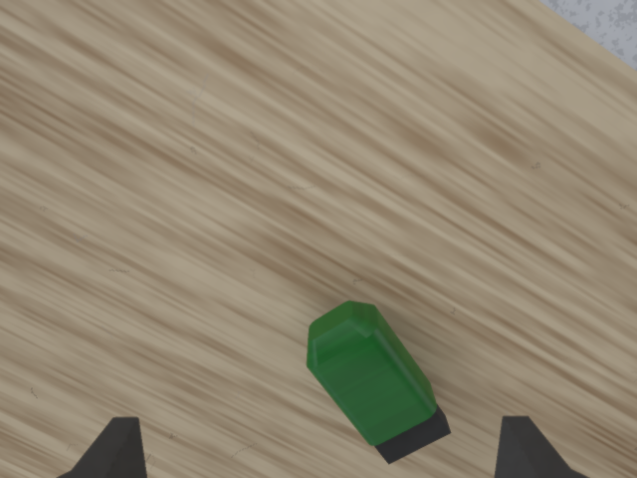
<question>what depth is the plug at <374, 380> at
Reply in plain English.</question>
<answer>Seen from the camera, the plug at <374, 380> lies at a depth of 138 millimeters.</answer>
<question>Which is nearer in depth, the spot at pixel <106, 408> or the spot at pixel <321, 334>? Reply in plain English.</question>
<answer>Of the spot at pixel <321, 334> and the spot at pixel <106, 408>, the one nearer the lens is the spot at pixel <321, 334>.</answer>
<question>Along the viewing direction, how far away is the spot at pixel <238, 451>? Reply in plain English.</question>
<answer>The image puts the spot at pixel <238, 451> at a depth of 171 millimeters.</answer>
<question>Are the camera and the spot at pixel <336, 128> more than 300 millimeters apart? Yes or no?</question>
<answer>no</answer>
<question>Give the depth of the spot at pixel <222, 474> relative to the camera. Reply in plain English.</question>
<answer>Relative to the camera, the spot at pixel <222, 474> sits at a depth of 175 millimeters.</answer>
